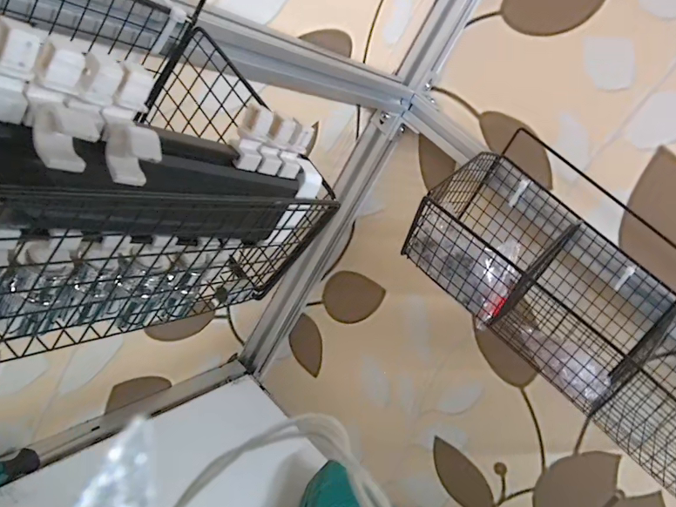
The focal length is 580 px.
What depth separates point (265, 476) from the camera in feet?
2.281

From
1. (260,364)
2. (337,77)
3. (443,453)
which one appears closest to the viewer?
(337,77)

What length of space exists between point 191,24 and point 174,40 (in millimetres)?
15

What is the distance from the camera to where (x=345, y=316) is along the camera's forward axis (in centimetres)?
81.8

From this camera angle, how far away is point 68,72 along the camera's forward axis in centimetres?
19.9

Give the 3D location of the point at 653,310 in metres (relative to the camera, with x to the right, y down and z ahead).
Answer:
(0.332, 0.056, 0.575)

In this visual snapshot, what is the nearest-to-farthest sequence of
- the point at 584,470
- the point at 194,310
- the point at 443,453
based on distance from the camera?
the point at 194,310 → the point at 584,470 → the point at 443,453

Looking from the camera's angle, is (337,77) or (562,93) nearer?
(337,77)

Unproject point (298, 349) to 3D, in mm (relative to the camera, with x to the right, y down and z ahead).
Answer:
(-53, 134, 865)

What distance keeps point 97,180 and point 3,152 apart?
1.19 inches

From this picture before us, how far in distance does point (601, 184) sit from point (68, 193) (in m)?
0.560

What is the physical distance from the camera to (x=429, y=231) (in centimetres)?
55.2

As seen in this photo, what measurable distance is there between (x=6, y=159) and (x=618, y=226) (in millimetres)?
585

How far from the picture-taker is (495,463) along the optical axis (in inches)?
28.47

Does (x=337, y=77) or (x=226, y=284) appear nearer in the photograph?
(x=226, y=284)

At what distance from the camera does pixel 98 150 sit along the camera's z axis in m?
0.214

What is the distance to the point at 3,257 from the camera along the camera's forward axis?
0.226 meters

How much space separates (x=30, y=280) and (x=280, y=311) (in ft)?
1.976

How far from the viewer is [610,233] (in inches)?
24.28

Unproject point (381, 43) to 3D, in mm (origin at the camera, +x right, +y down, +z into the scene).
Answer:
(51, -211, 638)

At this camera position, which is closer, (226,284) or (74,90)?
(74,90)

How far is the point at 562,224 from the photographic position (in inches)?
24.22

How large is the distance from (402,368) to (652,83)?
439mm
